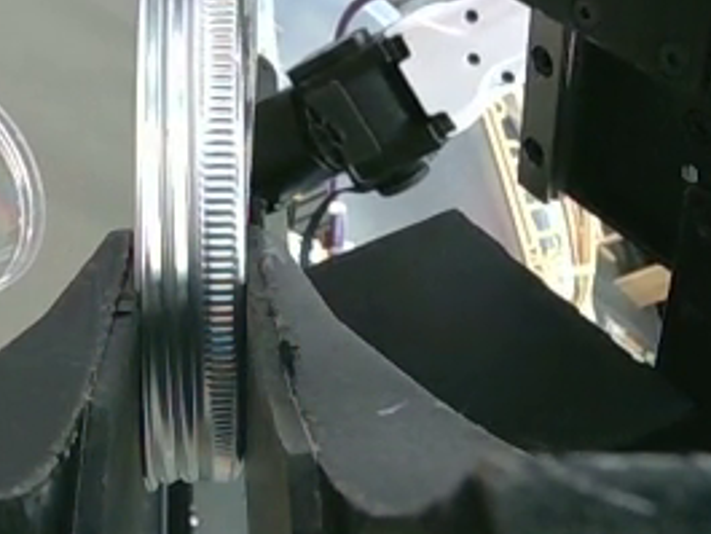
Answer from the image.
Give the depth of the spot at (6, 130) relative to the camera. Answer in m. Format: JSON
Answer: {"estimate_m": 0.368}
distance camera the spot at (175, 156)
Answer in m. Format: JSON
Answer: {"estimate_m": 0.115}
Between the spot at (197, 328) and the spot at (462, 331), what's the distance? Answer in m. Format: JSON
Answer: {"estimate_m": 0.080}
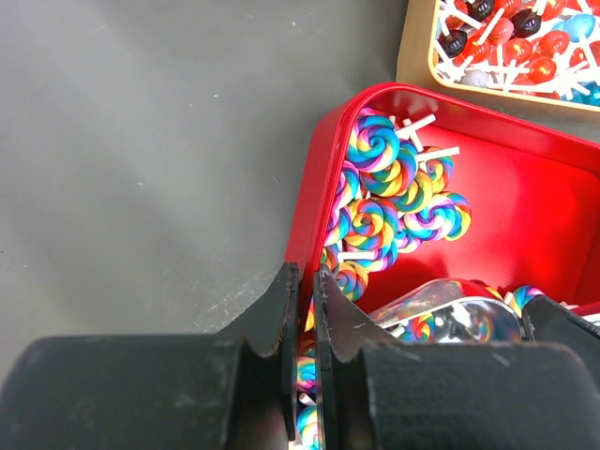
Give the depth of the spot at (374, 393) relative to the camera. Answer in m. Format: JSON
Answer: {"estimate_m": 0.030}
distance camera the spot at (345, 86)
Answer in m. Format: JSON
Answer: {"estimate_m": 0.213}
Between the spot at (569, 191) and the spot at (345, 86), what's the distance? Answer in m. Format: JSON
Answer: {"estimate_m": 0.153}
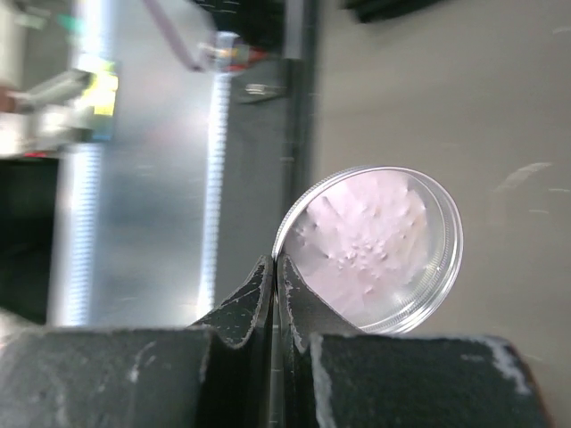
Give the depth of the spot at (219, 160) relative to the camera. Answer in m. Format: JSON
Answer: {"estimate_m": 0.493}
distance camera the spot at (324, 290)
Answer in m. Format: JSON
Answer: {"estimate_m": 0.155}
Between the spot at (324, 290) and the spot at (219, 160), what's the distance? Answer in m. Format: JSON
Answer: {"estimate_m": 0.373}
